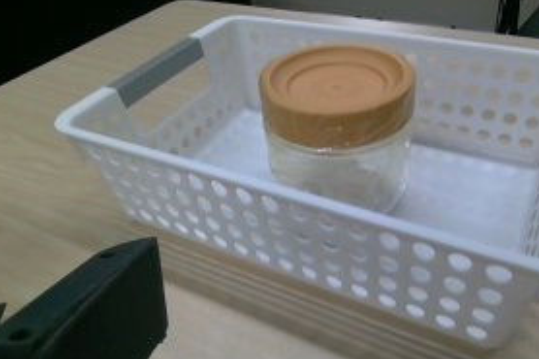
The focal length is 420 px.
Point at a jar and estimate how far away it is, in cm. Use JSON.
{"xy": [336, 129], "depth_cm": 19.2}
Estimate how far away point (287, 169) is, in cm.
22.0
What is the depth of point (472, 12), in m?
1.415
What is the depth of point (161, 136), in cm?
29.1
